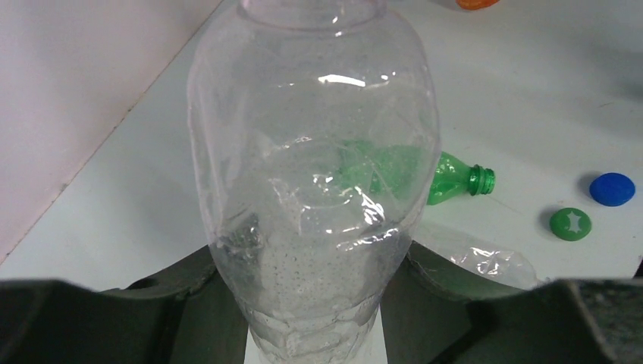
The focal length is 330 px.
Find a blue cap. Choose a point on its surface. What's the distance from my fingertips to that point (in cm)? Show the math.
Where the fingertips would meet: pixel (318, 221), depth ≈ 14.9 cm
Blue cap: pixel (613, 189), depth ≈ 29.5 cm
Forward = object depth − fingertip depth = 29.5 − 14.9 = 14.6 cm
Right of the fingertips ≈ 26.7 cm
Down from the fingertips ≈ -1.1 cm
Straight-line distance = √(forward² + right² + down²) = √(14.6² + 26.7² + (-1.1)²) = 30.5 cm
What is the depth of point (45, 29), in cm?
46.6
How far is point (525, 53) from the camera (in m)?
0.384
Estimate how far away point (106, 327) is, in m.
0.048
